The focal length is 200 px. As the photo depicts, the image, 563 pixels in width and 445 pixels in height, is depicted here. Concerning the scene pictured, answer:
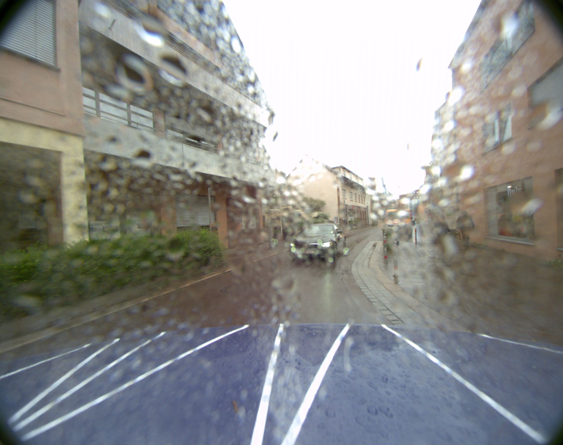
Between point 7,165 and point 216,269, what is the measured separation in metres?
5.52

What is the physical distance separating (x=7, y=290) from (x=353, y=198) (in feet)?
108

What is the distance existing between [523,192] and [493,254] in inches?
120

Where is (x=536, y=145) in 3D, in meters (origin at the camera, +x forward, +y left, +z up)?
(6.13, -7.87, 2.46)

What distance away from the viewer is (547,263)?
597 centimetres

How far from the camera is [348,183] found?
29441 mm

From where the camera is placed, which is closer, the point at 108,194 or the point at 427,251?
the point at 108,194

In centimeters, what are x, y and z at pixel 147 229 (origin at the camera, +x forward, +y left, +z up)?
(800, 547, -18)

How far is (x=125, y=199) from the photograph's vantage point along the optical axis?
292 inches

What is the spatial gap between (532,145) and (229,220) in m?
12.2

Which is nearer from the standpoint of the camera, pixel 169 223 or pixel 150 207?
pixel 150 207

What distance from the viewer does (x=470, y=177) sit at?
33.7 feet

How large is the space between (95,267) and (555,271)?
11.1m

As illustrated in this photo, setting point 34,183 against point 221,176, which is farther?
point 221,176

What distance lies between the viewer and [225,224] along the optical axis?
1100 centimetres

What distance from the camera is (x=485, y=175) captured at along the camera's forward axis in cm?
895

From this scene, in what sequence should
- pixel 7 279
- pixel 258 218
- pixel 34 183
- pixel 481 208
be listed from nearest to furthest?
pixel 7 279
pixel 34 183
pixel 481 208
pixel 258 218

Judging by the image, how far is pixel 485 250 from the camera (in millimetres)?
8749

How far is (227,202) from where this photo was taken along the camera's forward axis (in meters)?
11.2

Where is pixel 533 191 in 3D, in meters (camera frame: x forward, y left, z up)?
(6.24, -7.91, 1.06)

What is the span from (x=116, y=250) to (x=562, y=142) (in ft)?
38.0

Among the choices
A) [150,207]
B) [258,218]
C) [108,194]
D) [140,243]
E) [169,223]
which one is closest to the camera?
[140,243]

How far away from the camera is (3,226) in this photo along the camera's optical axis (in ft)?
19.0
